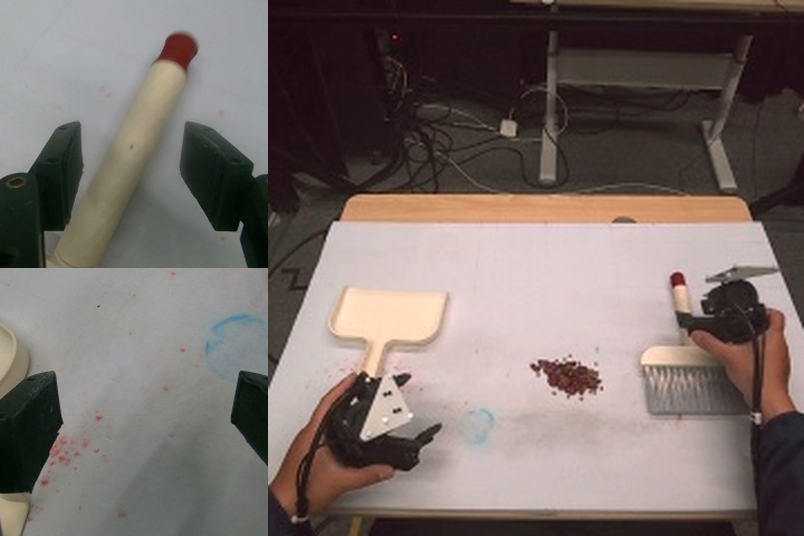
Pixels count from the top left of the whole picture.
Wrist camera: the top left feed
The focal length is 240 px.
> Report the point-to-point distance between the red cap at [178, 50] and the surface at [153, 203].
3.5 in.
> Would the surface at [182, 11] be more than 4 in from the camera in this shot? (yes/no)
Yes.
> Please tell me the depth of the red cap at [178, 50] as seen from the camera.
5.8 in.
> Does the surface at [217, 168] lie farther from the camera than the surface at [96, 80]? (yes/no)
No.
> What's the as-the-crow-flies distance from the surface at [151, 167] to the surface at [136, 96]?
1.7 in.
